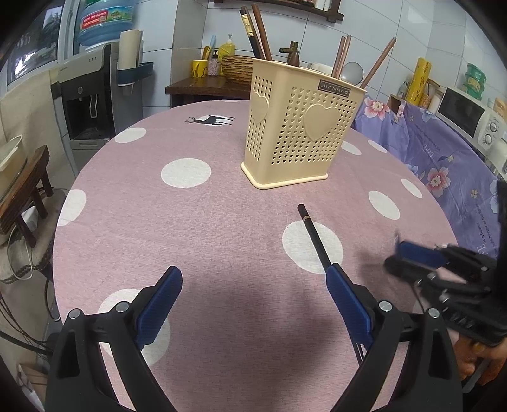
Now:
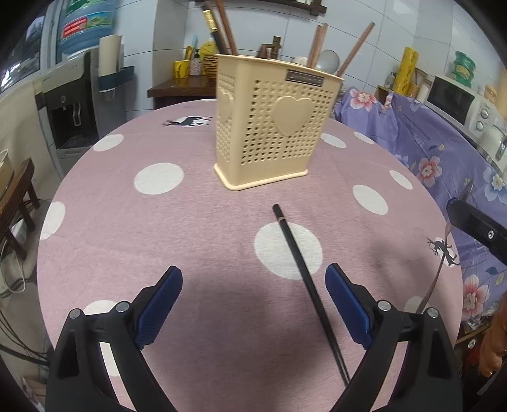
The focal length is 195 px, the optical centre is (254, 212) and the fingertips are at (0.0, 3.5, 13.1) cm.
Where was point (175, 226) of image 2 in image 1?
[206, 219]
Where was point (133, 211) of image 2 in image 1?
[162, 203]
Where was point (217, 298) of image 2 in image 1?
[248, 289]
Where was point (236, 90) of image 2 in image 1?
[274, 95]
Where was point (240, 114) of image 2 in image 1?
[275, 118]
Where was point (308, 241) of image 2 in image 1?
[330, 240]
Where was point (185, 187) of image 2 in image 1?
[213, 183]
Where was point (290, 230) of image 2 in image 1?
[315, 228]
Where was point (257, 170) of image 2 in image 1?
[284, 171]
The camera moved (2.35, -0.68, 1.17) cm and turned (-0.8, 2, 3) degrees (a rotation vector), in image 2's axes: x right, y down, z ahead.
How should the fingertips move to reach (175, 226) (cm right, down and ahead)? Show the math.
In image 1: (206, 219)
Lens distortion: too large to triangulate
Estimated depth ≈ 18.8 cm
Right of the camera ≈ -8.1 cm
Down from the camera ≈ 1.5 cm
From the fingertips = (right, down, depth) − fingertips = (-8.1, 1.5, 18.8) − (0.0, 3.5, 13.1) = (-8.1, -2.0, 5.7) cm
If I closed now, would that point be between the fingertips? no
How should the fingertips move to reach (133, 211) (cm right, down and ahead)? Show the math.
In image 1: (162, 203)
Lens distortion: too large to triangulate
Estimated depth ≈ 19.2 cm
Right of the camera ≈ -13.7 cm
Down from the camera ≈ -0.1 cm
From the fingertips = (right, down, depth) − fingertips = (-13.7, -0.1, 19.2) − (0.0, 3.5, 13.1) = (-13.7, -3.6, 6.1) cm
If I closed now, would that point be between the fingertips? no
